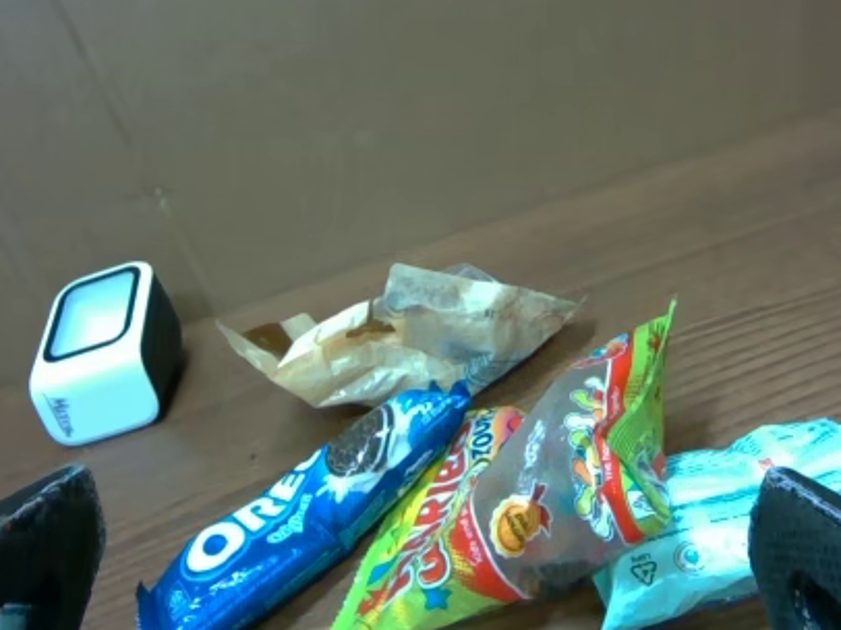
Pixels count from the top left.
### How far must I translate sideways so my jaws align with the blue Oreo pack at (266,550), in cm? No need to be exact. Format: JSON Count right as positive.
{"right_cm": -7}

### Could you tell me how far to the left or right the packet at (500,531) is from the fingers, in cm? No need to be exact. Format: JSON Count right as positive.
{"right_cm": 3}

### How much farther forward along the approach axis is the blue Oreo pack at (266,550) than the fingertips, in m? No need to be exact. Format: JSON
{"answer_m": 0.15}

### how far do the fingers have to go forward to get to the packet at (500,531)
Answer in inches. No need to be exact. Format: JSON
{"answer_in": 5}

